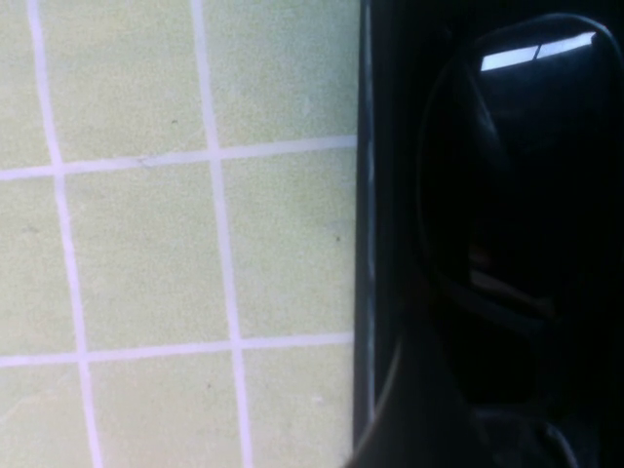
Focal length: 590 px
distance from camera to the dark lens located at (507,175)? Roughly is fine.
~13 cm
Can you measure the dark lens located at (507,175) to point (315,399)? Roughly is fine.
~7 cm
What's the camera's distance to point (168,207)? Roughly is fine.
~14 cm
need distance point (87,231) to point (247,352)
Roughly is fine.
~5 cm
From where the camera stands, is point (538,148) or point (247,352) closer?
point (538,148)
